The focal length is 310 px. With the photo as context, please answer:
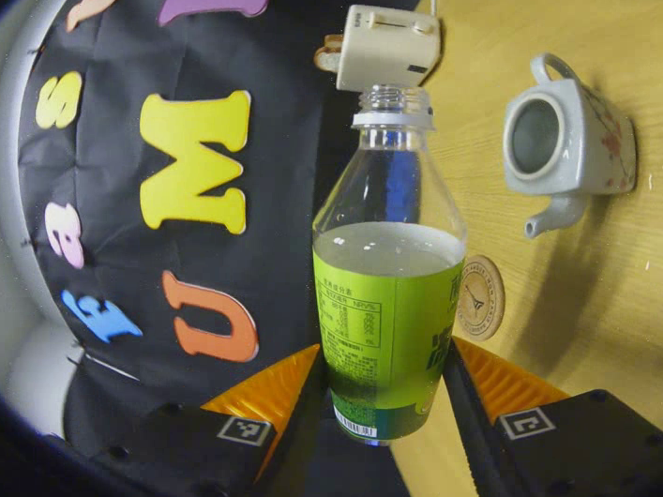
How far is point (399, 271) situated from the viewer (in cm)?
9.3

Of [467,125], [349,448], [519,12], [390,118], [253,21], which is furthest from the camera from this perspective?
[349,448]

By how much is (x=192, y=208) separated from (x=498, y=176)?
2.033 feet

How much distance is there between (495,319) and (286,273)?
50.5 cm

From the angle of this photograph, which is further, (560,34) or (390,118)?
(560,34)

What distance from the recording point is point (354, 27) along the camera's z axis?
32.0 cm

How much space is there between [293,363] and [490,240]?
0.677ft

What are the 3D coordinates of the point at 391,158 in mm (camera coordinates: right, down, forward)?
(21, -36, 99)

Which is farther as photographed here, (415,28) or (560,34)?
(415,28)

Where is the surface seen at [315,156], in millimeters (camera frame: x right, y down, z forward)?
(-37, -214, 592)

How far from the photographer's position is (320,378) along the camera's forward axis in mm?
126

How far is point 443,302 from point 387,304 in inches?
0.85

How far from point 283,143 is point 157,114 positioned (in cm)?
34.9

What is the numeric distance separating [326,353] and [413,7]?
774mm

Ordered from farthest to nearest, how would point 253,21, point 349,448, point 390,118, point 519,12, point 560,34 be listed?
point 349,448, point 253,21, point 519,12, point 560,34, point 390,118

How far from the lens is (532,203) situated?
18.2 centimetres

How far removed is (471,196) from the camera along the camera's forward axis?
281mm

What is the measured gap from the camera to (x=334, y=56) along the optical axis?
1.314 feet

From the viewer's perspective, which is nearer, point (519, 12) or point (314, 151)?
point (519, 12)

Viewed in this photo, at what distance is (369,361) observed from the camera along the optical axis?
10.7 centimetres

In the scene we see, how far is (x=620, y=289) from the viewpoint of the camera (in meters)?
0.099

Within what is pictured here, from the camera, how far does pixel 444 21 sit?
32.6 centimetres

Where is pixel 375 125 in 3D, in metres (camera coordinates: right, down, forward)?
(0.015, -0.050, 0.098)
